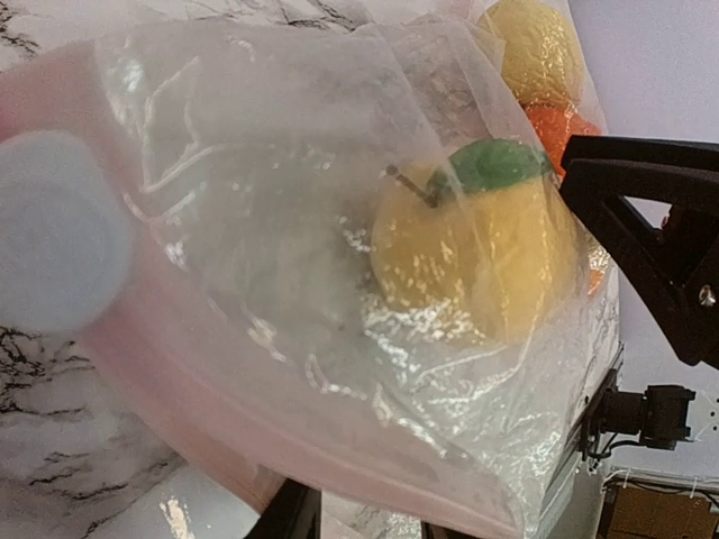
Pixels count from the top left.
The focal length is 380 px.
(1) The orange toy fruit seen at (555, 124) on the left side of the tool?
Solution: no
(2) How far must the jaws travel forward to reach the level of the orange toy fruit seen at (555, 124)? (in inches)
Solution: roughly 6.0in
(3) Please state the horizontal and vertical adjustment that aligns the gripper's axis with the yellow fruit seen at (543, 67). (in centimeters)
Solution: right: 10.5cm, up: 12.5cm
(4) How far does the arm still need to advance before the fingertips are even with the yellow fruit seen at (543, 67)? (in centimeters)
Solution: roughly 16.0cm
